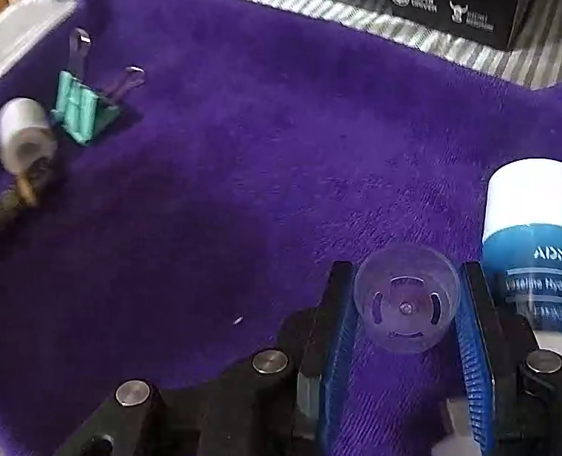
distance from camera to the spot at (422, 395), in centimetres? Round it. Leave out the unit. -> 14
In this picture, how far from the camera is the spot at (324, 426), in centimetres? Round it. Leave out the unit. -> 7
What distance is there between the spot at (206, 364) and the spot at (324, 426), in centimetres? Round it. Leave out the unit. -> 9
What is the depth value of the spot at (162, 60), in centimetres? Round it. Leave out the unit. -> 24
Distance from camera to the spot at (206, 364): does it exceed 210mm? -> No
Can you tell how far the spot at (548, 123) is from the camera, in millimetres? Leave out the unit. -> 142
